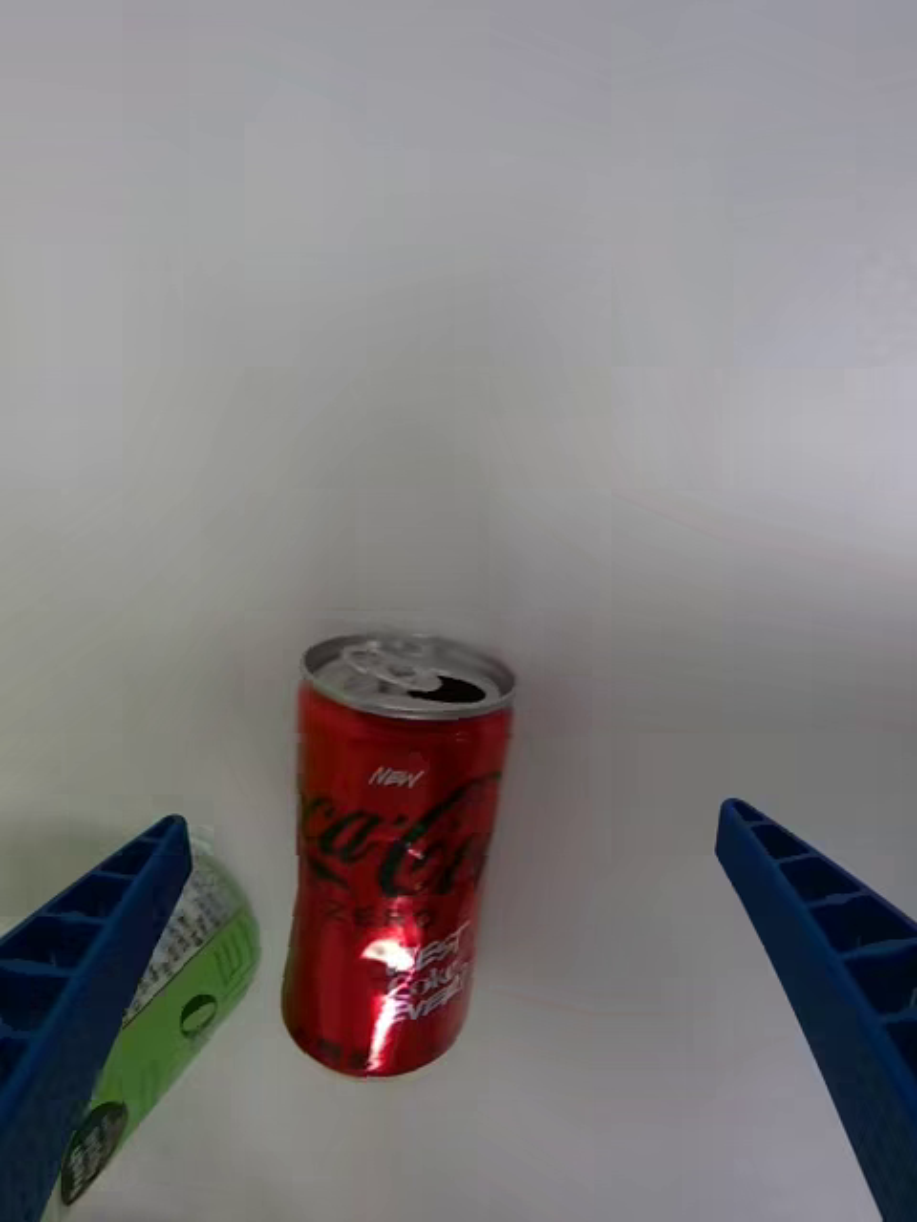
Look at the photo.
Input: Planning a pinch grasp: is the red can near (400, 848) narrower than the 3 cm finger gap?
Output: no
Input: distance camera the red can near (400, 848)
Report lengths in cm. Answer in a sentence.
Output: From the lens, the red can near (400, 848) is about 16.6 cm away.
Input: What is the longest measurement of the red can near (400, 848), in cm? Answer in a sentence.
Output: At its longest, the red can near (400, 848) measures roughly 11.2 cm.
